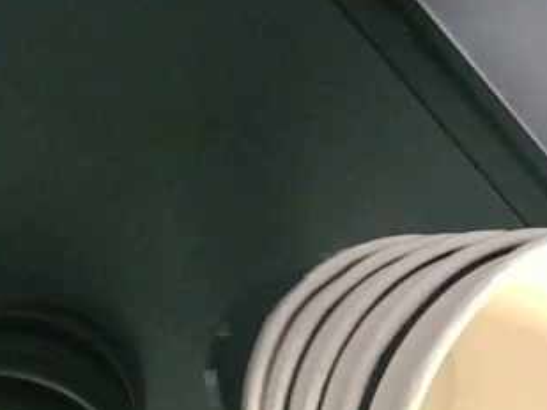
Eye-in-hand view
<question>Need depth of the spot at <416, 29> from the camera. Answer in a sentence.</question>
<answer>The spot at <416, 29> lies at roughly 350 mm from the camera.</answer>
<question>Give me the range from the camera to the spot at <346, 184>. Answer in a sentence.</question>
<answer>Seen from the camera, the spot at <346, 184> lies at a depth of 325 mm.</answer>
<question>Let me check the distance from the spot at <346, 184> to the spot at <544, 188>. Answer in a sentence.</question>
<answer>The estimated distance from the spot at <544, 188> to the spot at <346, 184> is 111 mm.</answer>
